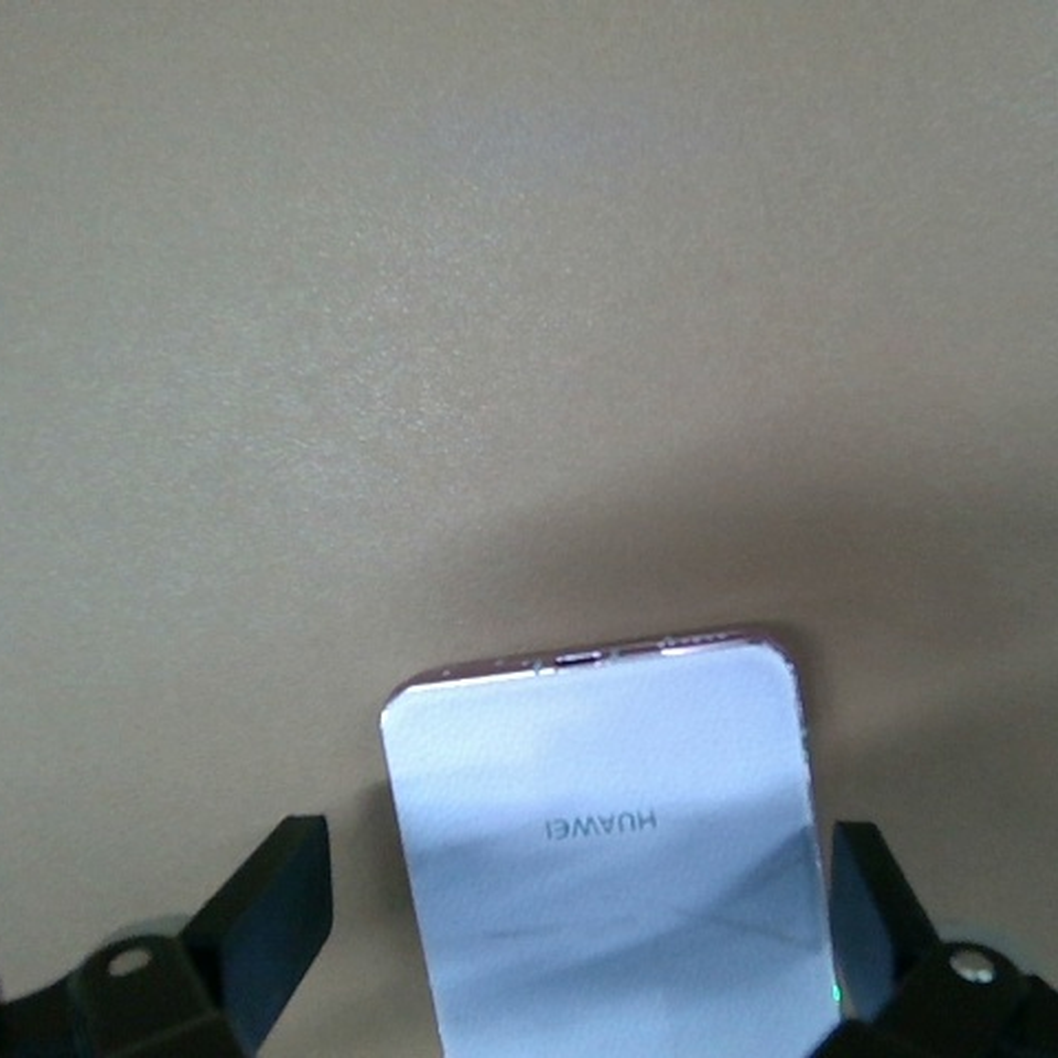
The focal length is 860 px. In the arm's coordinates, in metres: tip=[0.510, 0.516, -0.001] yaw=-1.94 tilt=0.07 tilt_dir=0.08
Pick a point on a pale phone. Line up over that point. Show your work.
Pale phone: at (607, 851)
Where the gripper would land: (588, 842)
Offset right in the image ≈ 0.004 m
Offset up in the image ≈ 0.004 m
Image right, in the arm's axes = (cos(yaw), sin(yaw)) = (cos(-1.94), sin(-1.94)) = (-0.361, -0.933)
Image up, in the arm's axes = (-sin(yaw), cos(yaw)) = (0.933, -0.361)
Move = offset right * image right + offset up * image up = 0.004 * (-0.361, -0.933) + 0.004 * (0.933, -0.361) = (0.002, -0.005) m
New position = tip + move = (0.510, 0.516) + (0.002, -0.005) = (0.512, 0.511) m
Length of the move = sqrt(0.002^2 + (-0.005)^2) = 0.005 m
Lined up to begin with (within 0.02 m)? 0.005 < 0.02, so yes
